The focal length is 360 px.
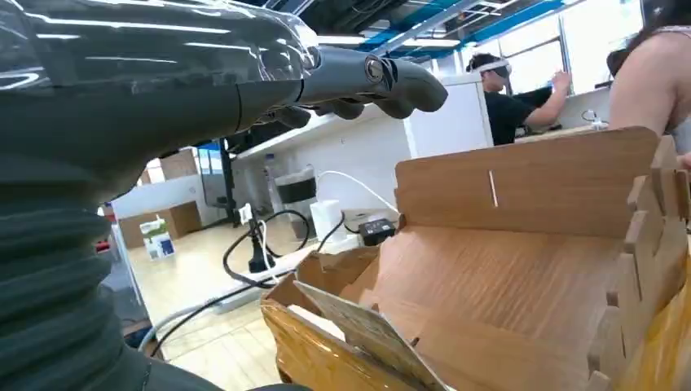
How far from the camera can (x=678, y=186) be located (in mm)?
161

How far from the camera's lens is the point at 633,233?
0.429ft
